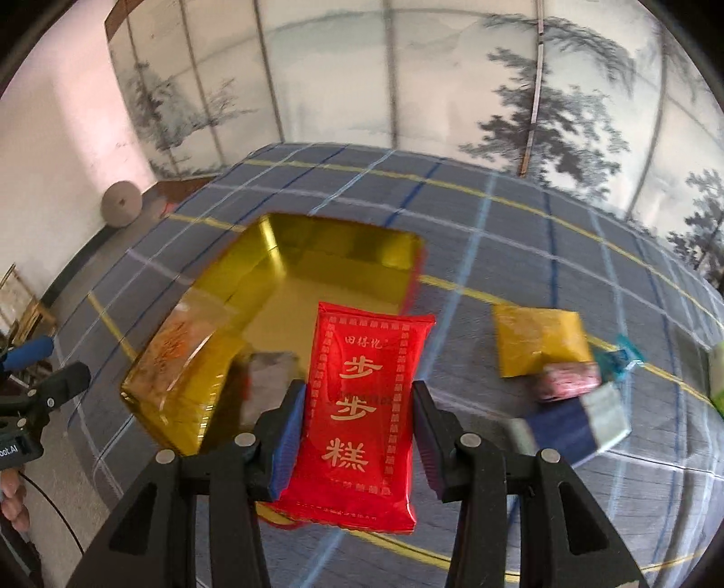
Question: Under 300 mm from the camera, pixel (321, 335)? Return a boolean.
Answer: True

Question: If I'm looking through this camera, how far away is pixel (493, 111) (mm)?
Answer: Around 630 mm.

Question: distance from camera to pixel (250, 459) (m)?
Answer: The depth is 0.070 m.

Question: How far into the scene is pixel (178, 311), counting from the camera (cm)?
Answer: Its depth is about 17.8 cm.

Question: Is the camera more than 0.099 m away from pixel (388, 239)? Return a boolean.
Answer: True

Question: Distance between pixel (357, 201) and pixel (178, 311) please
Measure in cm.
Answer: My estimate is 27.9 cm.

